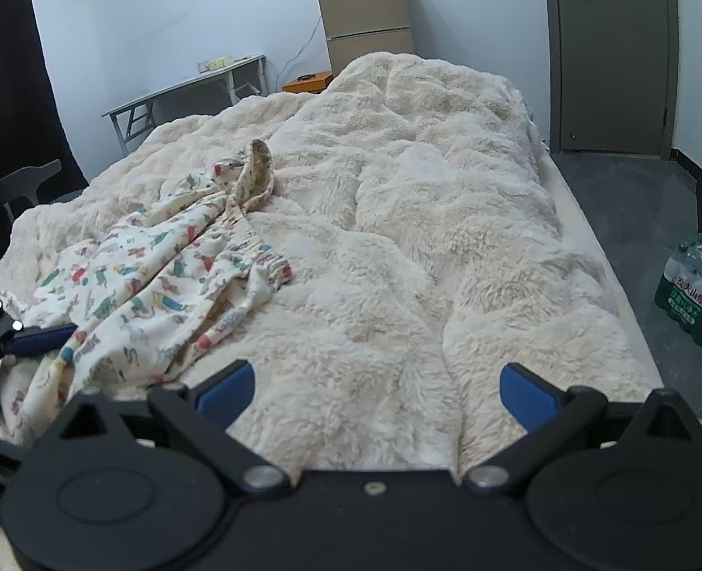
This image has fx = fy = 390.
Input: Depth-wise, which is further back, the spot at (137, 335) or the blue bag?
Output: not found
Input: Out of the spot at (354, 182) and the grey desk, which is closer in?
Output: the spot at (354, 182)
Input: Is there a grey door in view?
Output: yep
